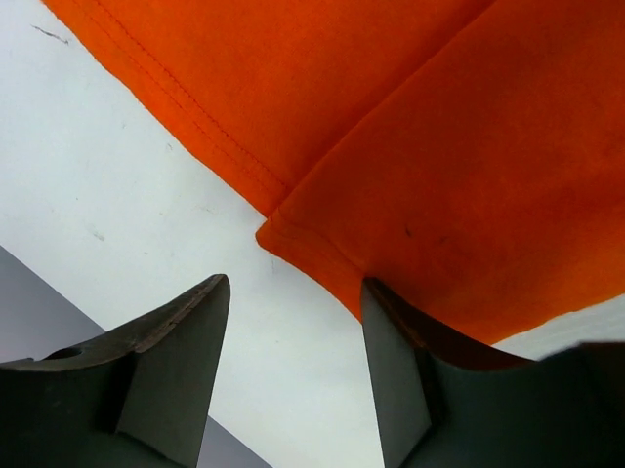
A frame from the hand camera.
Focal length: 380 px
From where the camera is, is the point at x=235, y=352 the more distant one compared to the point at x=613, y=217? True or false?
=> true
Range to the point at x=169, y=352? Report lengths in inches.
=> ~3.4 inches
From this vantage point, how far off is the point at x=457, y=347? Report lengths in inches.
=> ~3.1 inches
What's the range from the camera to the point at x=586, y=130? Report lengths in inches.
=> ~3.8 inches
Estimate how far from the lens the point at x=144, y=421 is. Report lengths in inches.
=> ~2.9 inches
